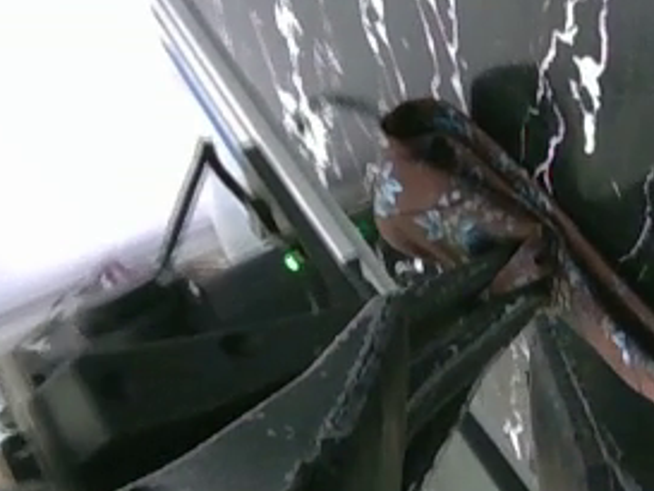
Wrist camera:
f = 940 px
Between the surface at 542,190 and the surface at 82,70, the greater distance from the camera belongs to the surface at 82,70.
The z-distance from the camera to the surface at 523,159 is 10.0 inches.
The image puts the surface at 44,463 at a depth of 8.3 inches.
